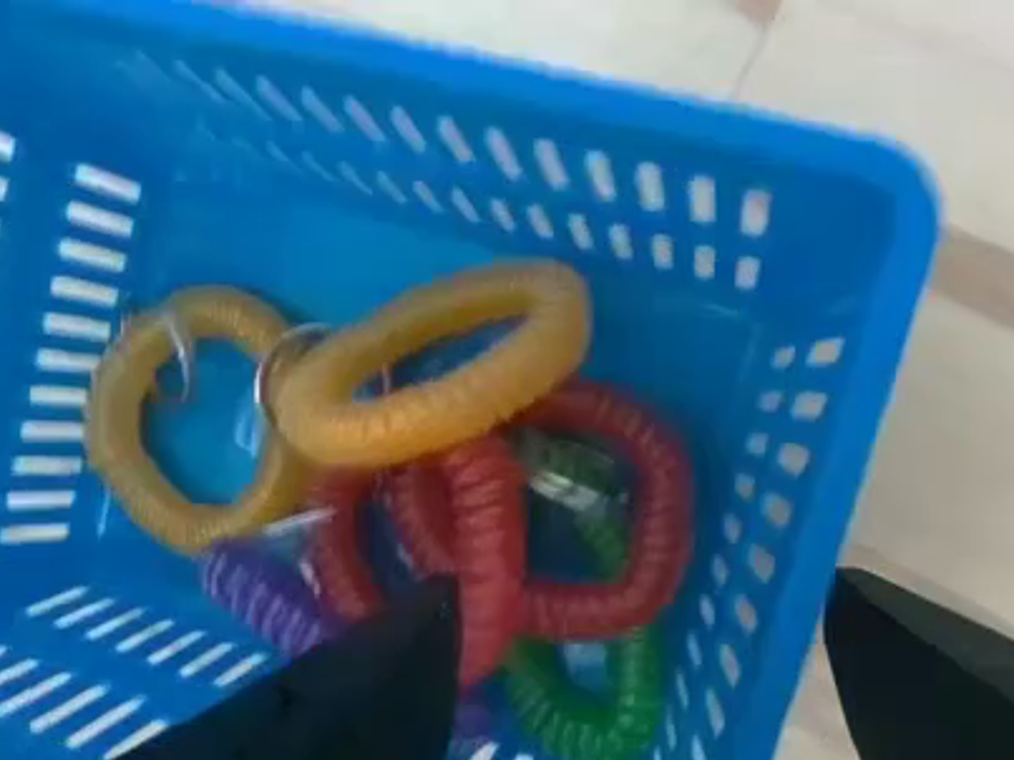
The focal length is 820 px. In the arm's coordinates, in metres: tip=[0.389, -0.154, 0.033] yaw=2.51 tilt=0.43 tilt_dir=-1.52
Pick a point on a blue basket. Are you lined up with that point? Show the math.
Blue basket: at (79, 154)
Spot straight below the gripper: (684, 573)
Gap right in the picture: about -0.112 m
Gap up in the picture: about 0.077 m
Picture right, in the arm's axes = (cos(yaw), sin(yaw)) = (cos(2.51), sin(2.51)) = (-0.807, 0.590)
Picture up, in the arm's axes = (-sin(yaw), cos(yaw)) = (-0.590, -0.807)
Move = gap right * picture right + gap up * picture up = -0.112 * (-0.807, 0.590) + 0.077 * (-0.590, -0.807) = (0.045, -0.128) m
Goal = tip + move = (0.389, -0.154) + (0.045, -0.128) = (0.434, -0.282) m
Distance to move = sqrt(0.045^2 + (-0.128)^2) = 0.136 m
Lined up (within 0.02 m)? 0.136 >= 0.02, so no
